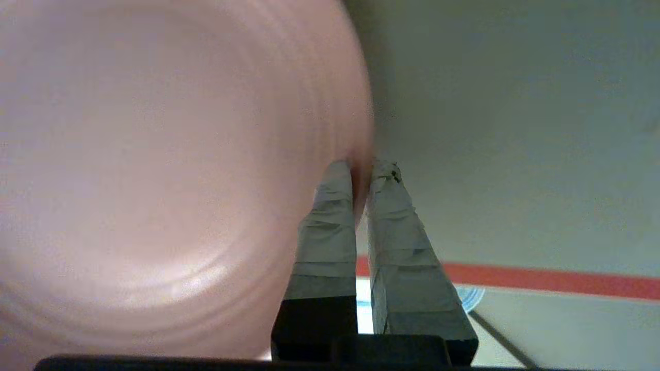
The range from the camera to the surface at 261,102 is 16.2 centimetres.
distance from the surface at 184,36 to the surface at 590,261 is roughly 20.8 centimetres
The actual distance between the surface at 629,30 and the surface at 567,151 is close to 5.9 centimetres.
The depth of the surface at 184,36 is 15.8 centimetres.
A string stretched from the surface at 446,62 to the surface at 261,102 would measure 8.7 centimetres.
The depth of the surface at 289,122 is 15.9 centimetres.
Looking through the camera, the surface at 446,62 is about 14.2 centimetres away.
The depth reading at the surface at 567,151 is 14.0 centimetres.
